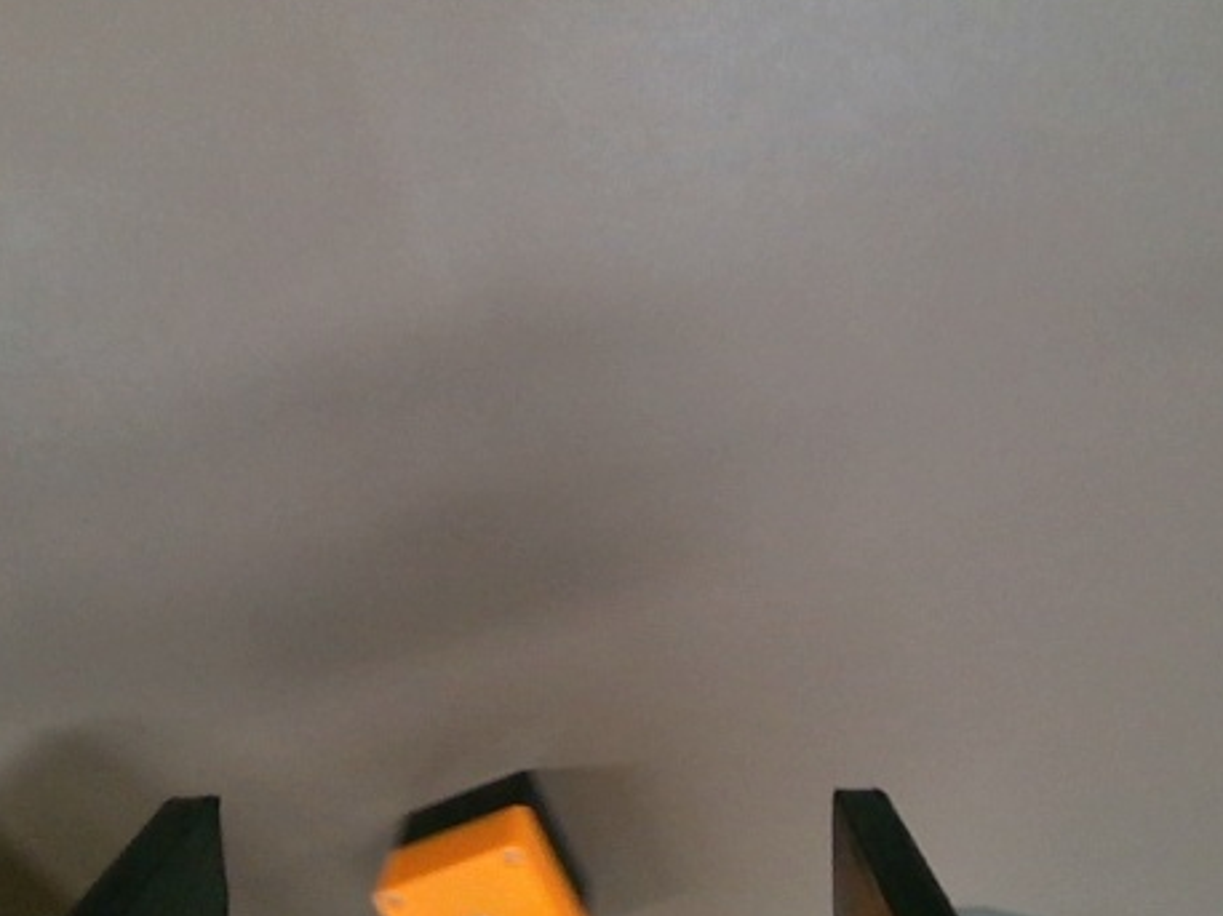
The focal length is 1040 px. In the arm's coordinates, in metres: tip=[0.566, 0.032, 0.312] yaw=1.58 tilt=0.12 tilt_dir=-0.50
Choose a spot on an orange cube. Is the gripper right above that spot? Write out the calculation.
Orange cube: at (487, 909)
Going straight down, the gripper lands at: (605, 414)
Error right in the picture ≈ -0.053 m
Error up in the picture ≈ -0.217 m
Picture right, in the arm's axes = (cos(yaw), sin(yaw)) = (cos(1.58), sin(1.58)) = (-0.009, 1.000)
Picture up, in the arm's axes = (-sin(yaw), cos(yaw)) = (-1.000, -0.009)
Move = error right × picture right + error up × picture up = -0.053 × (-0.009, 1.000) + (-0.217) × (-1.000, -0.009) = (0.217, -0.051) m
Target = tip + move = (0.566, 0.032) + (0.217, -0.051) = (0.783, -0.019) m
Length of the move = √(0.217² + (-0.051)²) = 0.223 m
Lined up (within 0.02 m)? 0.223 ≥ 0.02, so no
